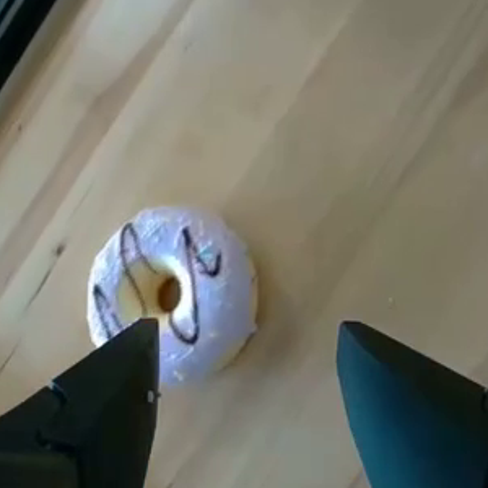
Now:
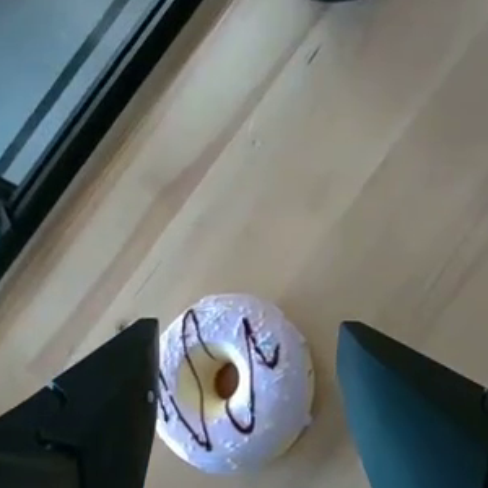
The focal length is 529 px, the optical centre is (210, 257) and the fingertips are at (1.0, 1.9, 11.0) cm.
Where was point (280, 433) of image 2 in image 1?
[225, 341]
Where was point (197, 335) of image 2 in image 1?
[136, 249]
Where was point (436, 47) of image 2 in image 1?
out of view
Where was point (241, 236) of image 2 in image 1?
[179, 145]
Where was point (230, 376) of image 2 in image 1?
[173, 290]
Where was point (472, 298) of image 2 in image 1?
[411, 196]
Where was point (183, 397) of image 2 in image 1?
[124, 313]
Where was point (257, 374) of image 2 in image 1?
[199, 284]
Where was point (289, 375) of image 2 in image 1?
[232, 283]
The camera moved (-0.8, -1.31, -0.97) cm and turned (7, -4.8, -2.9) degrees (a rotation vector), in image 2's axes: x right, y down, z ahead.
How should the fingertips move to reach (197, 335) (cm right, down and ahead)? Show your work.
In image 1: (136, 249)
Lens distortion: small
With the camera's turn undone = (136, 249) rotated by (-7, 4.8, 2.9) degrees = (179, 311)
Disparity in y = 311 - 335 = -24 px
Pixels from centre = 311 - 257 = 54 px
Depth = (focal length * move down - pixels from centre * move ahead) / disparity = (529 * (-1.31) - 54 * (-0.97)) / (-24) = (-692.99 - (-52.38)) / (-24) = -640.61 / (-24) = 26.7 cm
Right of the camera = (x - centre x) * depth / focal length = (197 - 210) * 26.7 / 529 = -0.7 cm
Down from the camera = (y - centre y) * depth / focal length = (335 - 257) * 26.7 / 529 = 3.9 cm
Offset = (right, down, depth) - fingertips = (-0.7, 3.9, 26.7) - (1.0, 1.9, 11.0) = (-1.7, 2.0, 15.7) cm
If I closed now, would that point be between the fingertips? no
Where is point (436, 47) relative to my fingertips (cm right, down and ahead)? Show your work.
In image 1: out of view, so can't triangulate
Depth by eye ~ 28.1 cm
Right of the camera ~ 12.2 cm
Down from the camera ~ -11.2 cm
Offset = (right, down, depth) - fingertips = (12.2, -11.2, 28.1) - (1.0, 1.9, 11.0) = (11.2, -13.1, 17.1) cm
If I closed now, would that point be between the fingertips? no
